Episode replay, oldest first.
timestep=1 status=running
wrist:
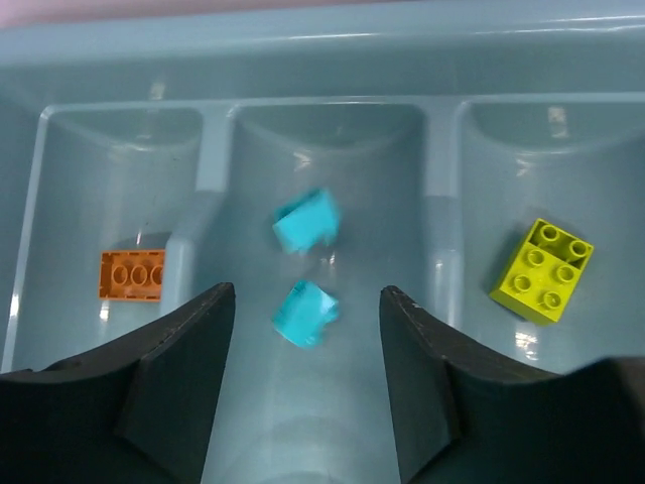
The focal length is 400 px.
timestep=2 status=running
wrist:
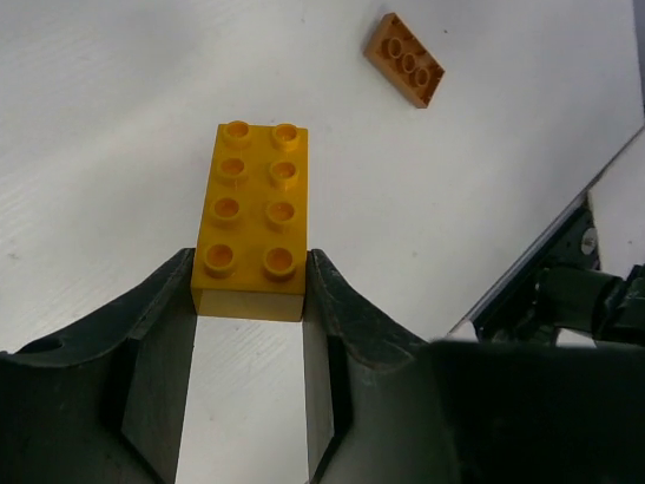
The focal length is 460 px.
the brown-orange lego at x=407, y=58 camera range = 31.3 cm
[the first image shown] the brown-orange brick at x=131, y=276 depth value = 24.5 cm
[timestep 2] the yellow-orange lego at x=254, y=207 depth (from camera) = 14.1 cm
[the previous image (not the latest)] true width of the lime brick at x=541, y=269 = 3.3 cm
